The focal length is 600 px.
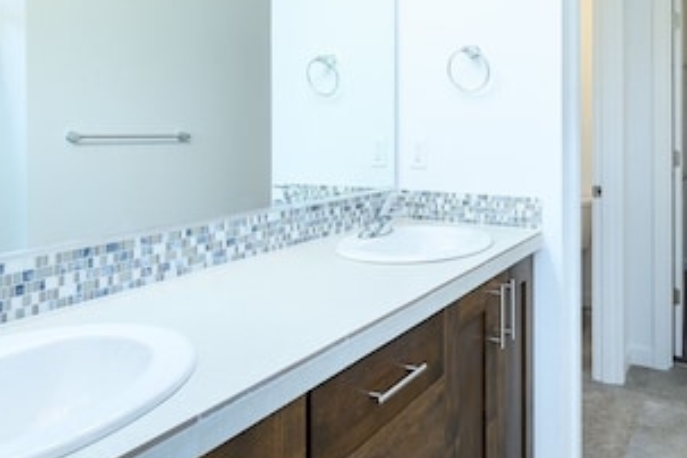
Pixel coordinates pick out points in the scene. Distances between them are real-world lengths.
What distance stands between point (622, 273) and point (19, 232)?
2.34 meters

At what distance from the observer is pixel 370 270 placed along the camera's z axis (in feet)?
4.95

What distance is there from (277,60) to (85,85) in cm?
56

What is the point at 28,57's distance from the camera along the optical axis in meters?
1.27

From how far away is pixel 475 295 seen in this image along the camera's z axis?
1519 mm

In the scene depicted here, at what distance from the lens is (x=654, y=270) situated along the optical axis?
2798 millimetres

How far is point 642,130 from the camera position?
2.70 meters

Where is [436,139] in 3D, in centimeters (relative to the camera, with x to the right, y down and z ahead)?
(33, -31, 204)

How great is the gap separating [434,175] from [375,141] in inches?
9.4

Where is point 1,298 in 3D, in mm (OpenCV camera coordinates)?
(-571, 103, 1211)

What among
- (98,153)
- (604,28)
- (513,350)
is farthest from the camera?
(604,28)

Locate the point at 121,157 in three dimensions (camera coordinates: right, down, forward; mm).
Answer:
(-474, -171, 1441)

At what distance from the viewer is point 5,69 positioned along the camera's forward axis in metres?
1.24

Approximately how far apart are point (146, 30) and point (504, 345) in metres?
1.23

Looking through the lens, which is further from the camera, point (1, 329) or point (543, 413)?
point (543, 413)

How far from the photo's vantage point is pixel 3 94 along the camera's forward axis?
4.10 feet

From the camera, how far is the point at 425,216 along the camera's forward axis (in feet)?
6.88

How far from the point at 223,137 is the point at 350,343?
78 cm

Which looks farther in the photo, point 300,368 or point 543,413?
point 543,413

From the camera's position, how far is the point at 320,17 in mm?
1894

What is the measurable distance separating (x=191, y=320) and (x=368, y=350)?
0.33m

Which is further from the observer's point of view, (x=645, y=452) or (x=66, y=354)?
(x=645, y=452)

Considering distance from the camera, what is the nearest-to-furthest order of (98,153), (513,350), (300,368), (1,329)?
(300,368) < (1,329) < (98,153) < (513,350)
